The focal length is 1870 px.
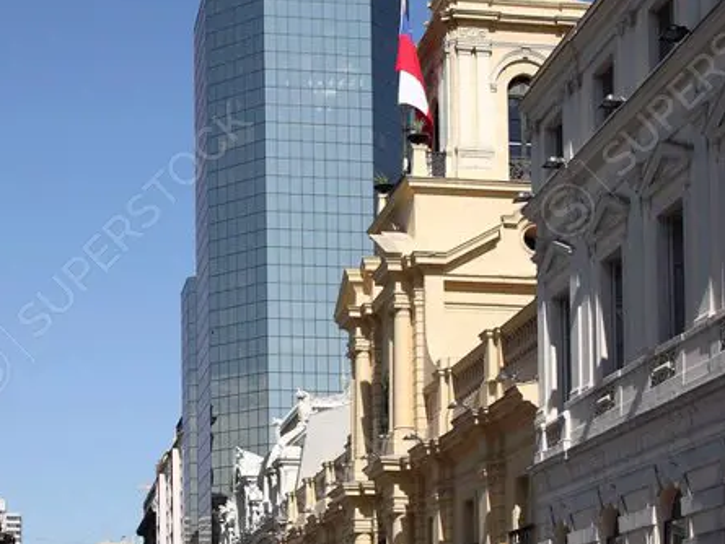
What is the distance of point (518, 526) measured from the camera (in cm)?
3843

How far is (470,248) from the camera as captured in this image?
47.4 m

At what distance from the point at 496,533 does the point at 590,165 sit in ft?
34.4

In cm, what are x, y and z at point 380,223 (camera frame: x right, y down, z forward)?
(48, -132, 5148)

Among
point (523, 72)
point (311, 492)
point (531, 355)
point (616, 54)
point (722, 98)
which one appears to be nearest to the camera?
point (722, 98)

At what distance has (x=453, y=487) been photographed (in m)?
44.5

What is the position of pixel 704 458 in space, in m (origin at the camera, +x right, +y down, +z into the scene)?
(4.66, 2.55, 25.91)

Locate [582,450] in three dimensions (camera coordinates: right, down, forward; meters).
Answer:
(3.71, 3.02, 31.92)

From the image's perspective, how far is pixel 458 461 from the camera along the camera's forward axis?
43.7 meters

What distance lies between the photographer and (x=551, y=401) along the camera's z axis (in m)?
34.6

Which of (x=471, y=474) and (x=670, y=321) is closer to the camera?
(x=670, y=321)

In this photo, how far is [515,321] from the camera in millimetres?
38464

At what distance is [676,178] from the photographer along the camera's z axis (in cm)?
2770

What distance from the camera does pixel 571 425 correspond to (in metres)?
32.9

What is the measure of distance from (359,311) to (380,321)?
1890 millimetres

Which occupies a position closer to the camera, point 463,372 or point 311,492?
point 463,372

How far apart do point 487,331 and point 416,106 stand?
25.0 ft

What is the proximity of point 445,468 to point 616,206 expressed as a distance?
15.5 meters

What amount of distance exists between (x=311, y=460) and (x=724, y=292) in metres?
52.1

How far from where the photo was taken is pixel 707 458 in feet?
84.5

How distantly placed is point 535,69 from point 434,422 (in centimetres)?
934

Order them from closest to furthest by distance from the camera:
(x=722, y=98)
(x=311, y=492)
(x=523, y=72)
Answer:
(x=722, y=98) < (x=523, y=72) < (x=311, y=492)

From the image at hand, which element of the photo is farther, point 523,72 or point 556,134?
point 523,72
